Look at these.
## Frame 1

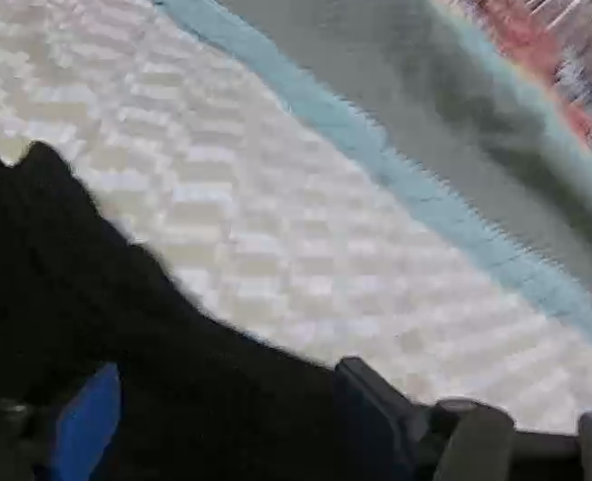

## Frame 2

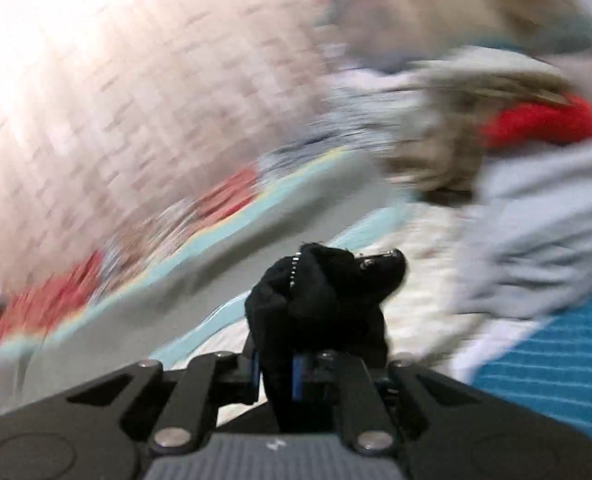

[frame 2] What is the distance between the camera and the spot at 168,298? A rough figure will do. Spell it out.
seventy-nine centimetres
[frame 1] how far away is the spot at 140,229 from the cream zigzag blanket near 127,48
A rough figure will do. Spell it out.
sixteen centimetres
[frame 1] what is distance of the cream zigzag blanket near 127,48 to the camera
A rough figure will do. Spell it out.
thirty-eight centimetres
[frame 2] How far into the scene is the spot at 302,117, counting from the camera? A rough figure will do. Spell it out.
one hundred forty-nine centimetres
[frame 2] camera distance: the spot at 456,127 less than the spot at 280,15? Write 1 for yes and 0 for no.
1
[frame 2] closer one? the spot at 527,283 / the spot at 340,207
the spot at 527,283
